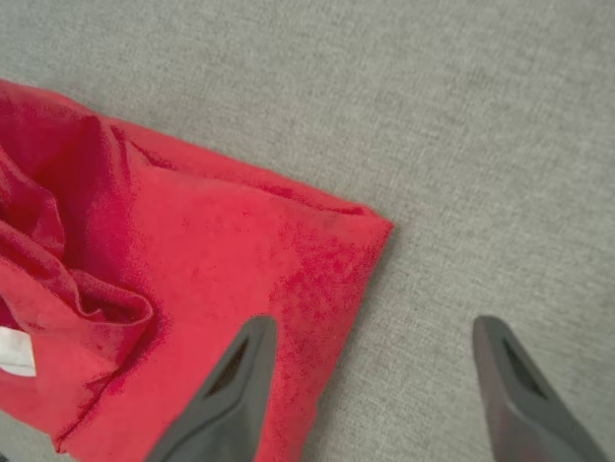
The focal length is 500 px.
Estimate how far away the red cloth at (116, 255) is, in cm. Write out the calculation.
True span ≈ 14.2 cm
Edge pixels: (50, 435), (161, 134)
Span in pixels = √((161 − 50)² + (435 − 134)²) = 321 px
Distance = focal length × true span / span in pixels = 500 × 14.2 / 321 = 22.1 cm
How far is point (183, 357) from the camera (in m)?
0.194
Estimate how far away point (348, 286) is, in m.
0.181
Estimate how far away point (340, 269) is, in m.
0.179
